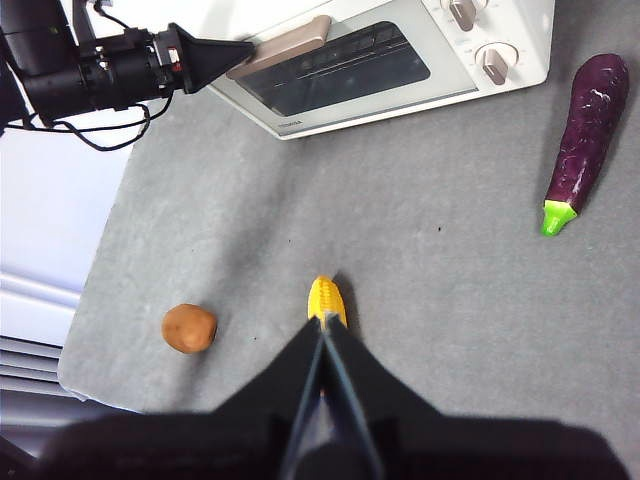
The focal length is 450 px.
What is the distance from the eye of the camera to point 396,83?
48.3 centimetres

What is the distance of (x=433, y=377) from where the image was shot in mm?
423

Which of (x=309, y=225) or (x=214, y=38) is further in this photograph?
(x=309, y=225)

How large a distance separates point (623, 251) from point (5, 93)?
1.744ft

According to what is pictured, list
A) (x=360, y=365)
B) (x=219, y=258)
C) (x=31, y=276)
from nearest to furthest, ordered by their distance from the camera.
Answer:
1. (x=360, y=365)
2. (x=219, y=258)
3. (x=31, y=276)

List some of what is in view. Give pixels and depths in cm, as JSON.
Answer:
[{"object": "grey table", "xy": [429, 291], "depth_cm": 45.8}, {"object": "potato", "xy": [188, 328], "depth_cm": 59.6}]

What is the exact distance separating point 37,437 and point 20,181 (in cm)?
82.4

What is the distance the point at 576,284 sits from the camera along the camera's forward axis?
37.9cm

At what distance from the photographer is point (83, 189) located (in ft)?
4.84

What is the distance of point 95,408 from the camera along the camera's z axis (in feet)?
5.21

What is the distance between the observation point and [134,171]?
3.197 feet

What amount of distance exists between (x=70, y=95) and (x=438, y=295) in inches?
15.29

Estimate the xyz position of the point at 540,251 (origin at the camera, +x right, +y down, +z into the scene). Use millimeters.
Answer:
(190, 12, 406)

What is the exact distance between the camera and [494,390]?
38.9 cm

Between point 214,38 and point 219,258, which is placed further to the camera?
point 219,258

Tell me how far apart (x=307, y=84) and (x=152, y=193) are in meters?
0.50

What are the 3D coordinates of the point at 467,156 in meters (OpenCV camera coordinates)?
(0.150, -0.088, 0.486)

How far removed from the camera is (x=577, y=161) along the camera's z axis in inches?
15.05
